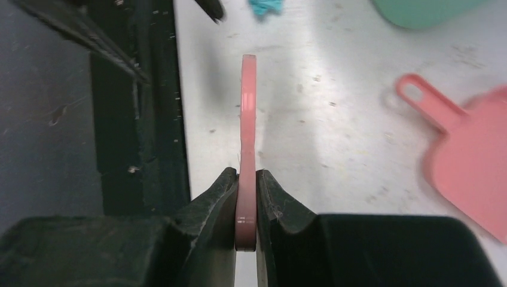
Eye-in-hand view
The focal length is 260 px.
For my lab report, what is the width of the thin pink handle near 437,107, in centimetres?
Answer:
approximately 2.8 centimetres
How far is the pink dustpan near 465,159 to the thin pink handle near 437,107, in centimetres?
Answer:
approximately 7.8 centimetres
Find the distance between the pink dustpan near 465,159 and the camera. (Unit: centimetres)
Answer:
approximately 29.2 centimetres
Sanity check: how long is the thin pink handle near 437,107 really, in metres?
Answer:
approximately 0.079 metres
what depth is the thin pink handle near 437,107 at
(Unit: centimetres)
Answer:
approximately 26.9 centimetres
